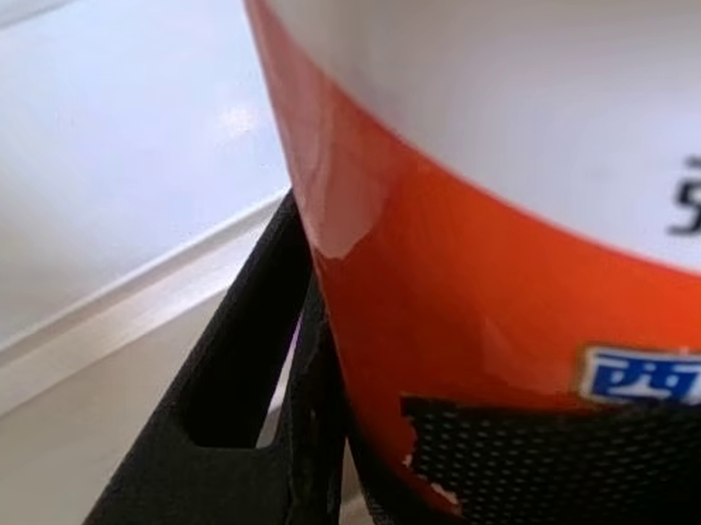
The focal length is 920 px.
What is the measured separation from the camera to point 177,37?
1.581ft

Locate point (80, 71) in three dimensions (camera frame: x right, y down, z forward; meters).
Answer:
(-0.130, -0.094, 0.466)

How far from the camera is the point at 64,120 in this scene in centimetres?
48.3

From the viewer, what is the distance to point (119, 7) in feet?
1.480

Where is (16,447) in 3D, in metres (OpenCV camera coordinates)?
(-0.206, 0.115, 0.609)

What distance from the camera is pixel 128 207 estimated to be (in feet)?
1.816

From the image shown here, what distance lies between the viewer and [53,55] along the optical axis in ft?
1.481

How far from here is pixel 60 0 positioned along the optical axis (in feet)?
1.416

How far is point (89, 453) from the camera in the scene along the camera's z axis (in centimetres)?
59.9

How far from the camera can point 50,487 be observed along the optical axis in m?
0.591

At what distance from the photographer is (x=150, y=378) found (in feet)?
2.036
